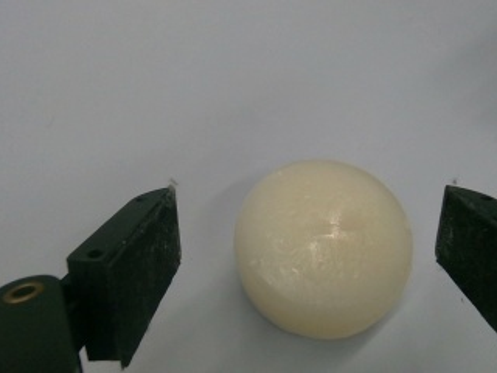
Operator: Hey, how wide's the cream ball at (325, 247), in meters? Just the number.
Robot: 0.064
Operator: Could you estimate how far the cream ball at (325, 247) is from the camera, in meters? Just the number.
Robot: 0.116
